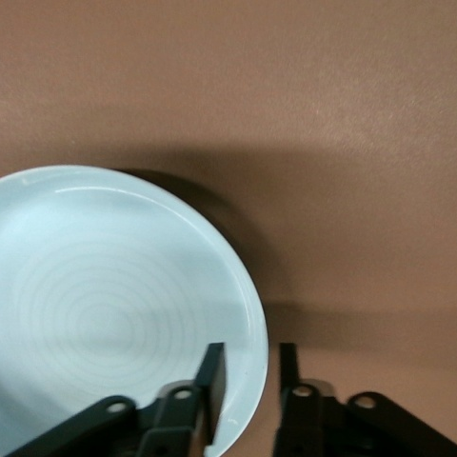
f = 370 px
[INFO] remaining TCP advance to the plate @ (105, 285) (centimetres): 1.7
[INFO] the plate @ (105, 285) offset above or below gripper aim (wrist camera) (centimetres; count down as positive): -3.1
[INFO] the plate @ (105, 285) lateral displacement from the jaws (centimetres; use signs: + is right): -7.1
